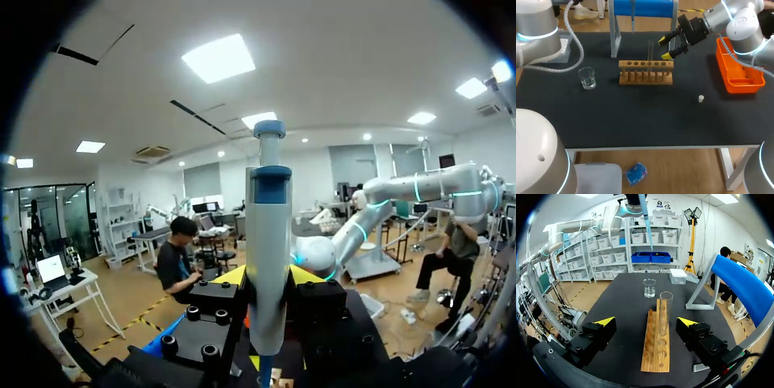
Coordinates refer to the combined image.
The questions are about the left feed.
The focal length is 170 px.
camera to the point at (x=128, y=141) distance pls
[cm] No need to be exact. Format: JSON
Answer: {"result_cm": 233}
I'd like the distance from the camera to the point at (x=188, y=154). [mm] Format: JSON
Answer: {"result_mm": 3990}
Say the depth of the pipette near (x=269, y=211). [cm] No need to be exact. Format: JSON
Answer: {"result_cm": 9}
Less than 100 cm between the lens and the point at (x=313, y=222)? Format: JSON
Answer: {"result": false}
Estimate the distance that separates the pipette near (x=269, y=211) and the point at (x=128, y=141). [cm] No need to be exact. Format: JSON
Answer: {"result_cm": 365}
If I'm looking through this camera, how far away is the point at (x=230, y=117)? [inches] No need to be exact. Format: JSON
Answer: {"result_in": 105}
